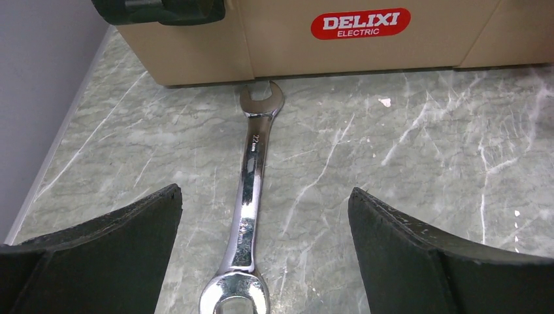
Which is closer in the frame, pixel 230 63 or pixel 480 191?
pixel 480 191

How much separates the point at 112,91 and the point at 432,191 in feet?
1.095

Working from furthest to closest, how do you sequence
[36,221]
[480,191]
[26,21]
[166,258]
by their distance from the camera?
[26,21]
[36,221]
[480,191]
[166,258]

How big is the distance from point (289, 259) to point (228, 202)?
6.8cm

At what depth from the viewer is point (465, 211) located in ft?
0.702

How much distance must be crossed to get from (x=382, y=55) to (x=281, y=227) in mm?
181

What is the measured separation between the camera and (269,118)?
26.9cm

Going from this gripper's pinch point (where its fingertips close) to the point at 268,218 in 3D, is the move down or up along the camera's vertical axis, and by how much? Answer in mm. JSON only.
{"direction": "down", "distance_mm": 30}

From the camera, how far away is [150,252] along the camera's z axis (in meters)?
0.112

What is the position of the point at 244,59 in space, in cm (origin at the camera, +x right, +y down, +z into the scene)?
(-2.9, -9.1, 26.0)

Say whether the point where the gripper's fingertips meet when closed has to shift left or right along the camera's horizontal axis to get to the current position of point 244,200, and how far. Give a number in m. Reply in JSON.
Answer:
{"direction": "left", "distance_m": 0.020}

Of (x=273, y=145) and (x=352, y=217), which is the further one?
(x=273, y=145)

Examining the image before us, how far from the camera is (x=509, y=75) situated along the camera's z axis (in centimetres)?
27.3

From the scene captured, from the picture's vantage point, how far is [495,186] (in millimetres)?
222

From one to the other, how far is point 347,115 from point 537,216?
0.164 metres

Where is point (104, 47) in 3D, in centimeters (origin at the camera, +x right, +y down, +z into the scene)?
(-21.4, -13.9, 34.9)

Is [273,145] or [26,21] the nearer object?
[273,145]

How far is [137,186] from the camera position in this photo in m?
0.250

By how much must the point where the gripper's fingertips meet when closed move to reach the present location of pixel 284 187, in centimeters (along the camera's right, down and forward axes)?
(1.3, 0.6, 8.8)

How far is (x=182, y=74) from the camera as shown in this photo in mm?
277

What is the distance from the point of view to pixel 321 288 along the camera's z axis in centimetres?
19.7

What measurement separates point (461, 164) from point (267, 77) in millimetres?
197

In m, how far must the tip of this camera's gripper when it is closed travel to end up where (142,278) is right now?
0.068

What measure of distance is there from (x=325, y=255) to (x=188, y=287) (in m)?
0.103

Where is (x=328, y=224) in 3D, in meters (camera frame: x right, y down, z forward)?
(0.041, 0.051, 0.219)

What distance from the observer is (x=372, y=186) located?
0.231m

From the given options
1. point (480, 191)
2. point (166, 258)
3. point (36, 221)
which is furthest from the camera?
point (36, 221)
